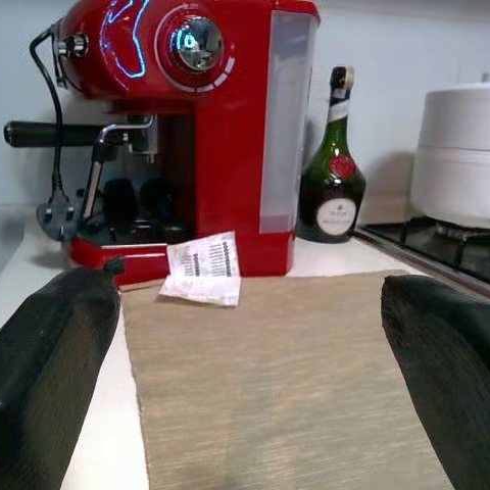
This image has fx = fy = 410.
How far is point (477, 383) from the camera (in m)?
0.065
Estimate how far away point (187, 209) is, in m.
0.446
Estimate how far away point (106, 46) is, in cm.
35.2
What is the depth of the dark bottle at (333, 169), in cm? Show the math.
Real size ≈ 24.0 cm
Edge pixels: (327, 242), (343, 66)
Size in the image = √((343 − 327)² + (242 − 66)²) = 177 px
Distance from the camera = focal length × real size / size in the image = 410 × 24.0 / 177 = 55.6 cm
